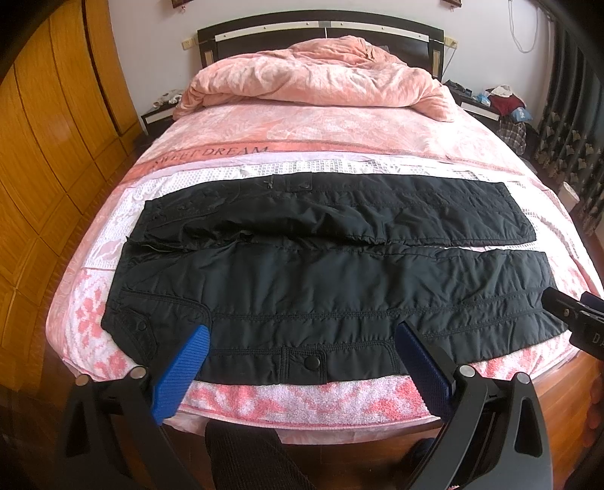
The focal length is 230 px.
What depth would a depth sensor at the camera report for the bunched pink duvet at 321,78?
A. 722 mm
B. 2147 mm
C. 1245 mm
A. 722 mm

Please compute the straight-line distance between the pink patterned bedcover at 302,399 and the spot at 231,357.
A. 104 mm
B. 634 mm
C. 347 mm
D. 190 mm
A. 104 mm

What's the camera depth reading for the pink patterned bedcover at 302,399?
A. 365 mm
B. 160 mm
C. 242 mm
D. 106 mm
C. 242 mm

